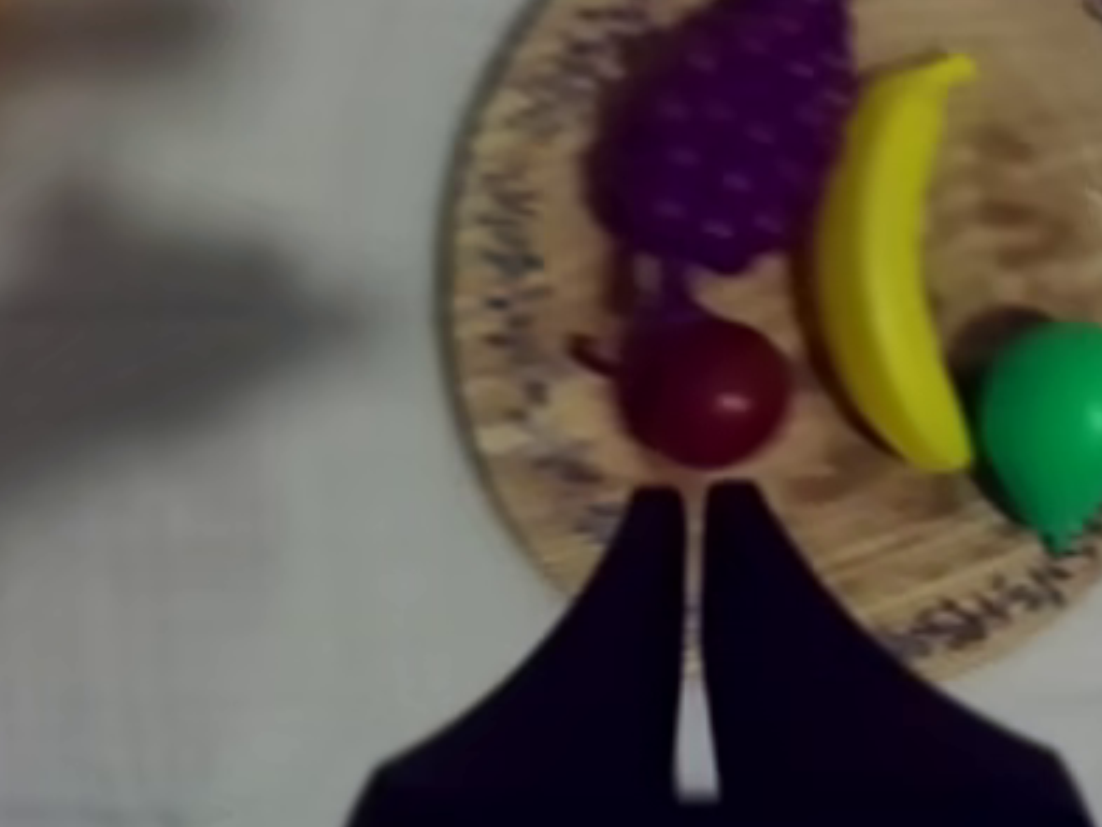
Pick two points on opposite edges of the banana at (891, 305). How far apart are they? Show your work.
Physical span ≈ 13.3 cm
Edge pixels: (890, 446), (895, 71)
Span in pixels = √((895 - 890)² + (446 - 71)²) = 375 px
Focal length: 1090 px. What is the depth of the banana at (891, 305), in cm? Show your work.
Depth = focal length × physical span / span in pixels = 1090 × 13.3 / 375 = 38.7 cm
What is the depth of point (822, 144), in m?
0.339
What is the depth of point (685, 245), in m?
0.334
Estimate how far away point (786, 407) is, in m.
0.350
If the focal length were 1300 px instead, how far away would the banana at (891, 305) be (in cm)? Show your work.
Depth = focal length × physical span / span in pixels = 1300 × 13.3 / 375 = 46.1 cm
